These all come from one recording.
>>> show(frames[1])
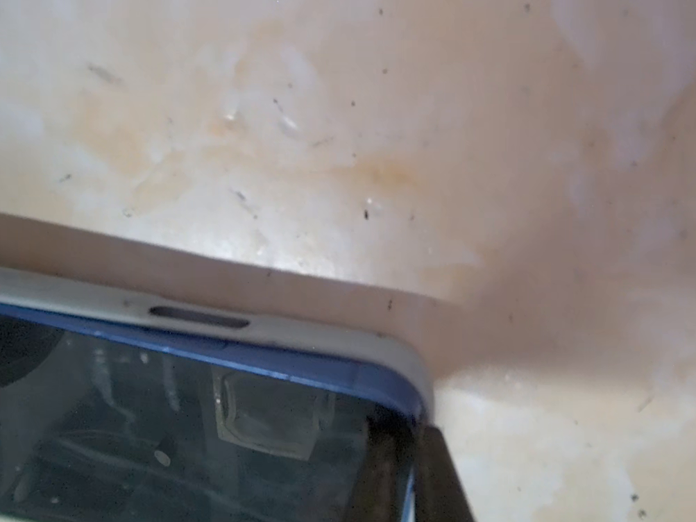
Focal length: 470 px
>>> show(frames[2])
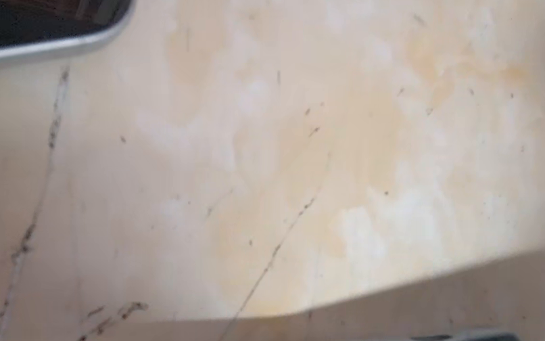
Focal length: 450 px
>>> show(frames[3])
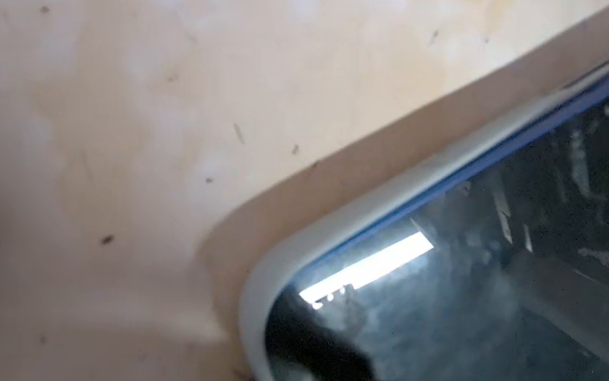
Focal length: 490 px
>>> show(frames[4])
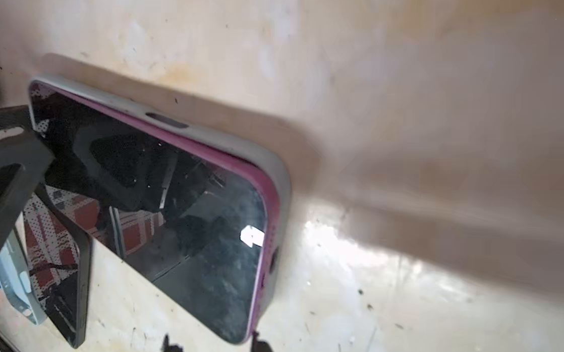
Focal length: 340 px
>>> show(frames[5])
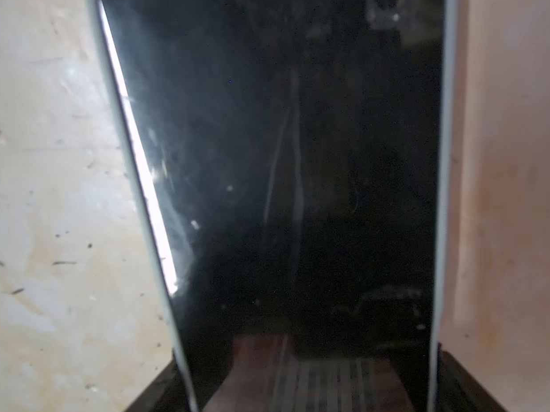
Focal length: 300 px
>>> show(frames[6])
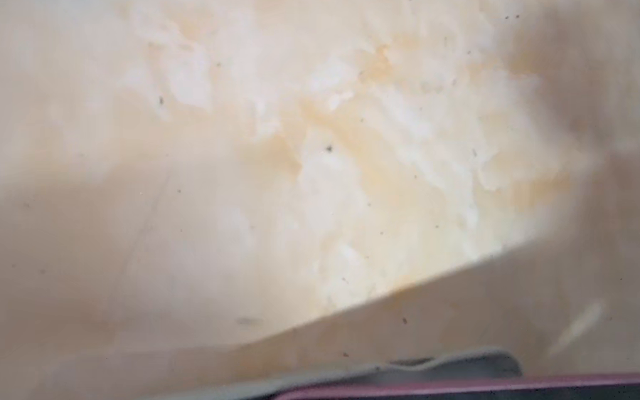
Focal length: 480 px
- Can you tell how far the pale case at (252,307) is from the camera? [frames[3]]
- 0.093 m
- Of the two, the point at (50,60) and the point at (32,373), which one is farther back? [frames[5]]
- The point at (32,373)
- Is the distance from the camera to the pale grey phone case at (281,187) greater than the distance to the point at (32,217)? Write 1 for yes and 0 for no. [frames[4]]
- 0
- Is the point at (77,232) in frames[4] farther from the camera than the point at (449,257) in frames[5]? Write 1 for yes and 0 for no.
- 1
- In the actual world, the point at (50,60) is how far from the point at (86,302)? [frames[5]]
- 0.069 m
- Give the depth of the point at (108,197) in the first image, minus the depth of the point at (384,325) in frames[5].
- 0.030 m
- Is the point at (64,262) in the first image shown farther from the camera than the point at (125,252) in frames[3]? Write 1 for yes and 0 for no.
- 1
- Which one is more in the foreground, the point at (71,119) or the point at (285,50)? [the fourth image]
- The point at (285,50)
